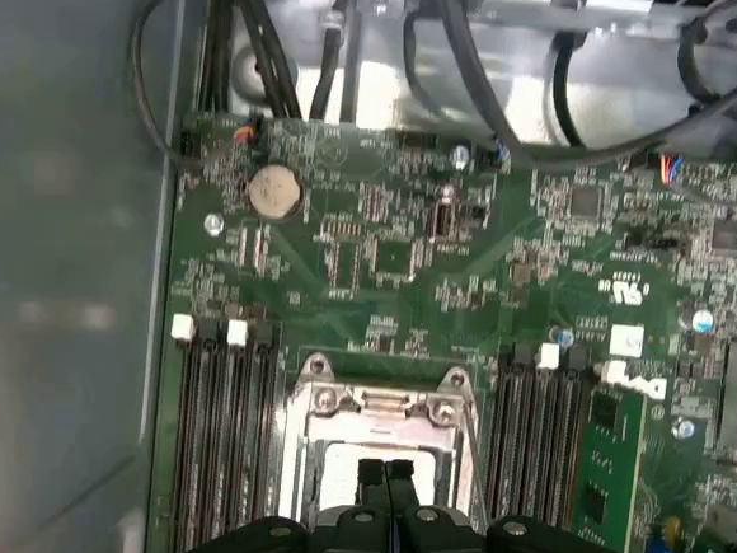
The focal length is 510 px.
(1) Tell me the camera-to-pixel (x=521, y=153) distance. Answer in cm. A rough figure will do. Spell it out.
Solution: Eighteen centimetres.
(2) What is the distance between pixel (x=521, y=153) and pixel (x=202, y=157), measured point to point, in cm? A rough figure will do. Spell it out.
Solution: Twelve centimetres.
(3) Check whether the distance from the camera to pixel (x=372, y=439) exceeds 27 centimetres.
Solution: No.
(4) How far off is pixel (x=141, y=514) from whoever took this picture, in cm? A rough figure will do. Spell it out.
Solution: Twenty centimetres.
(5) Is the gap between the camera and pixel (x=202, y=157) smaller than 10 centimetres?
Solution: No.
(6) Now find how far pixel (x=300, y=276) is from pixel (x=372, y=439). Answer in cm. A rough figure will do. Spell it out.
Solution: Seven centimetres.
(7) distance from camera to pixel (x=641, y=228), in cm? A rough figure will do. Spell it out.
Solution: Twenty centimetres.
